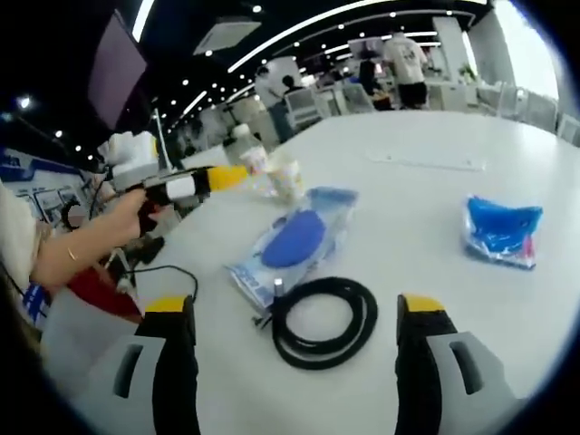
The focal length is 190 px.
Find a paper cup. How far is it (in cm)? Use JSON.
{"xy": [283, 169], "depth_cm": 34.3}
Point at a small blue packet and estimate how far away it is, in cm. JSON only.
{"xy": [303, 237], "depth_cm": 27.2}
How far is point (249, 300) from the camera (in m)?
0.230
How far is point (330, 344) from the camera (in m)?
0.146
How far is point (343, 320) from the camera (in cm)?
16.9
